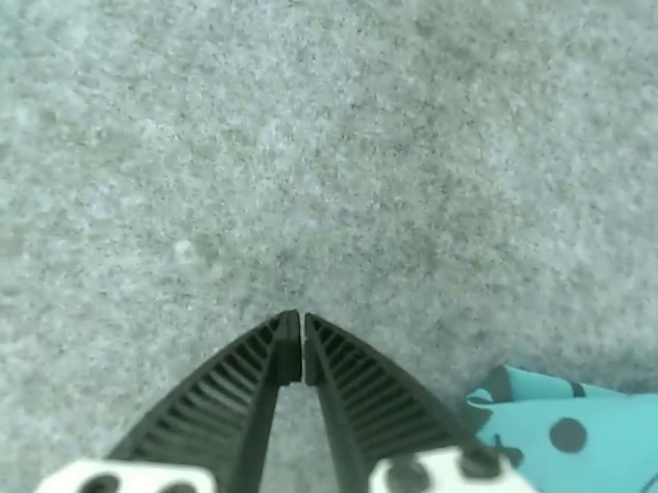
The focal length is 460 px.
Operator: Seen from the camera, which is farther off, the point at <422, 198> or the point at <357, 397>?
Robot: the point at <422, 198>
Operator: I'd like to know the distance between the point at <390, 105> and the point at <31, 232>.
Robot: 0.109 m
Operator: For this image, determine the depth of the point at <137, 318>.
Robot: 0.131 m
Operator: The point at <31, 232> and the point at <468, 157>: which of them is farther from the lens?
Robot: the point at <468, 157>
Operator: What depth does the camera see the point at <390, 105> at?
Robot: 0.146 m
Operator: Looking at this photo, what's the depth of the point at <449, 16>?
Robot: 0.150 m
